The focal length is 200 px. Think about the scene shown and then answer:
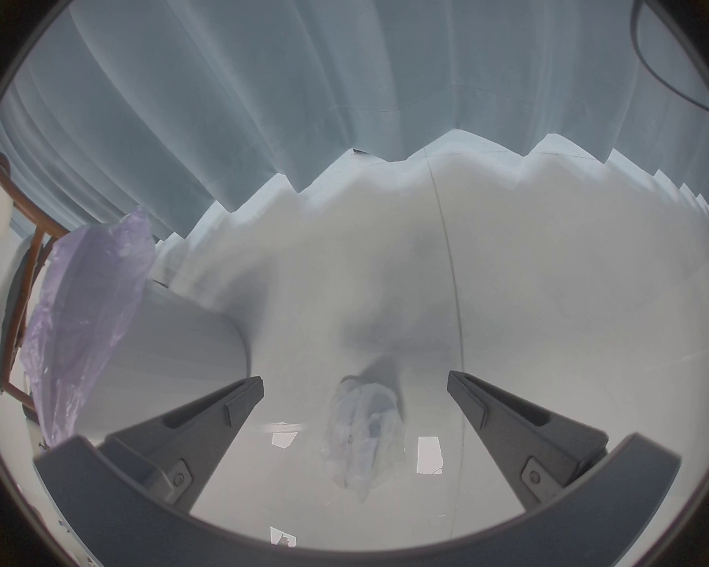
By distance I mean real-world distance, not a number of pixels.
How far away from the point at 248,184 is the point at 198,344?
1.152ft

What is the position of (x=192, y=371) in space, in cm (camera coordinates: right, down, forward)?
(-16.8, 9.1, 16.3)

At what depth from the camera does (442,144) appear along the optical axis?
12.66 inches

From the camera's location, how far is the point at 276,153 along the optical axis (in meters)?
0.264

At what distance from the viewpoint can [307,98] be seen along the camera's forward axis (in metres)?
0.227

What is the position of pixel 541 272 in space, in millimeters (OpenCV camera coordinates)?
(224, -13, 186)

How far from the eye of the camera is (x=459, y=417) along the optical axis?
0.527ft

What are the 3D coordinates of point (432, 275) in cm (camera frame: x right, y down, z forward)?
(9.3, -1.0, 23.1)

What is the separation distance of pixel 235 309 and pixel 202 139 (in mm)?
321

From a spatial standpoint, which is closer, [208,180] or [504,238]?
[504,238]

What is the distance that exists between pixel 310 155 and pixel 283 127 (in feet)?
0.220

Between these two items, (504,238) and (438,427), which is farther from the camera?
(504,238)

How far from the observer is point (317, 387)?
21.6 centimetres

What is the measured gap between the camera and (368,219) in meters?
0.297

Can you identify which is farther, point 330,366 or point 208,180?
point 208,180

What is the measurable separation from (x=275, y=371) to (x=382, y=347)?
14.3cm

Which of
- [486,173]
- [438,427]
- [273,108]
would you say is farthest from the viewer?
[486,173]

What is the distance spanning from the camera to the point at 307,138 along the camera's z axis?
27.0 centimetres

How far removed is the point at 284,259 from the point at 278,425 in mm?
242

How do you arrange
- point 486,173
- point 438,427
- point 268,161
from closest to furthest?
point 438,427
point 486,173
point 268,161

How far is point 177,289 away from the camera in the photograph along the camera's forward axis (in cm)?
41.0

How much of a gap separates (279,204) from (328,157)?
144 millimetres

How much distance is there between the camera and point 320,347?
23.6 cm
